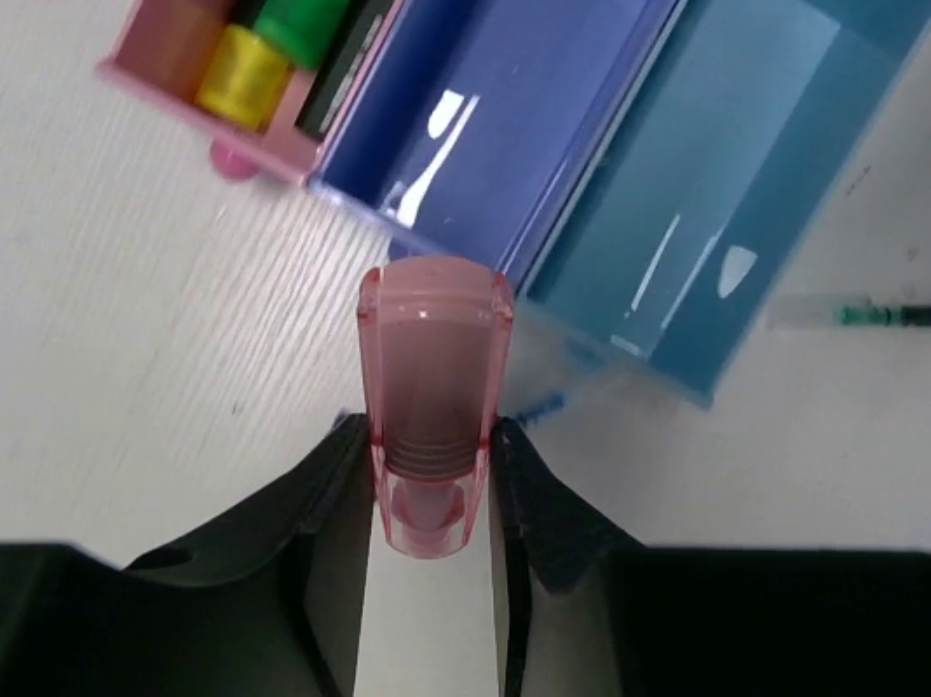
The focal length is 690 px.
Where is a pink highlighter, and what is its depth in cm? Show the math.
Position in the image: (429, 389)
Endpoints: (366, 406), (496, 406)
Apparent span = 496 - 366 = 130 px
True span ≈ 2.5 cm
Depth = focal length * true span / apparent span = 690 * 2.5 / 130 = 13.3 cm
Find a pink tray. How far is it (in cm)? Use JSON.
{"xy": [176, 39], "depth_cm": 23.8}
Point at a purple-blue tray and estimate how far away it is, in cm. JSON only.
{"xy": [541, 94], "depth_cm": 27.9}
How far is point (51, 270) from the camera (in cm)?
29.1
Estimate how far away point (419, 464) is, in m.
0.143
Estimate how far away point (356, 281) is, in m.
0.292
